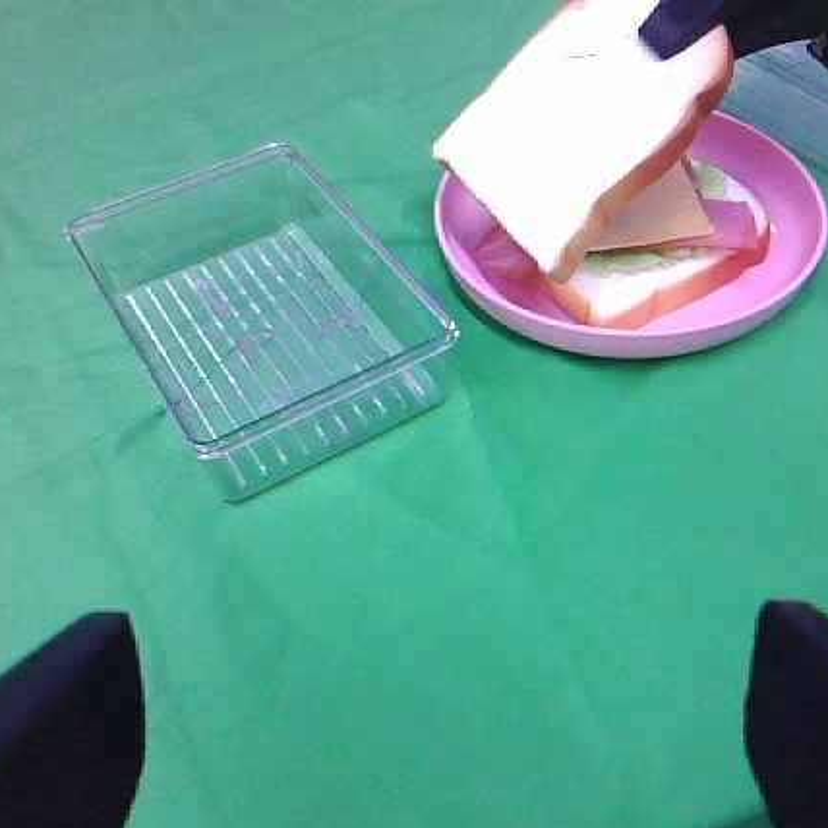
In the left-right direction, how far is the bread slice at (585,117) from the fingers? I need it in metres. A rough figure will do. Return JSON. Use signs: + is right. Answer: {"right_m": 0.07}
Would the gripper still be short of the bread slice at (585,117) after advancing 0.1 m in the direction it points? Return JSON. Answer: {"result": true}
